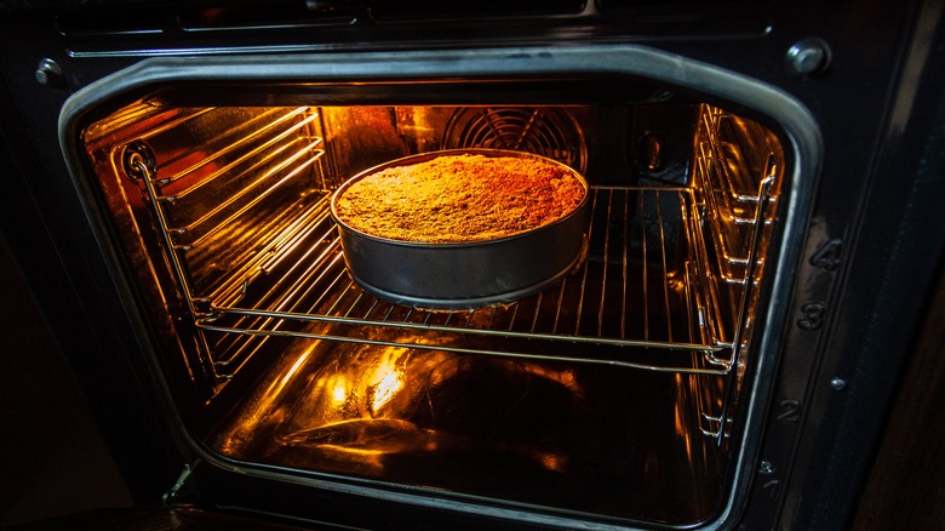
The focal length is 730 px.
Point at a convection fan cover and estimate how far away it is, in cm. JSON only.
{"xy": [519, 132], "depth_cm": 76.6}
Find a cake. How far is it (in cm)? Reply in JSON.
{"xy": [460, 198], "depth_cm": 67.2}
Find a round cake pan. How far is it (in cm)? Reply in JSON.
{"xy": [464, 258], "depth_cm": 57.6}
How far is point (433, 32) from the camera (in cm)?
43.2
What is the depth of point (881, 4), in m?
0.379
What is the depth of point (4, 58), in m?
0.488
